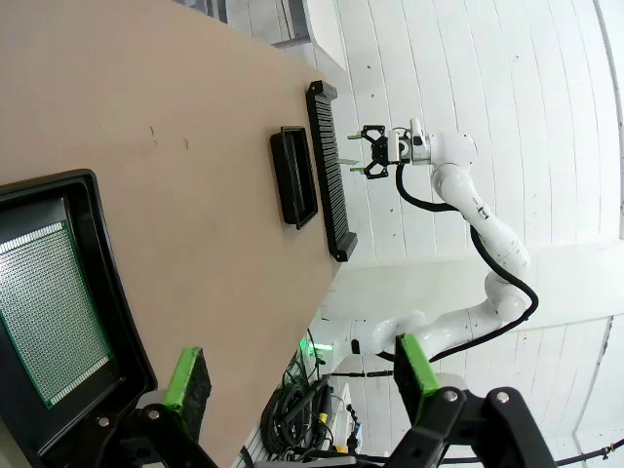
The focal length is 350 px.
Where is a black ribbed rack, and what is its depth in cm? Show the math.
Location: (322, 93)
Edge pixels: (319, 81), (344, 260)
Apparent size = √((344 - 319)² + (260 - 81)²) = 181 px
True size ≈ 47.5 cm
Depth = focal length × true size / apparent size = 350 × 47.5 / 181 = 91.9 cm
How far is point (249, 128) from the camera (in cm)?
53.3
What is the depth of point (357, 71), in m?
1.91
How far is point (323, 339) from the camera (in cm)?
109.3
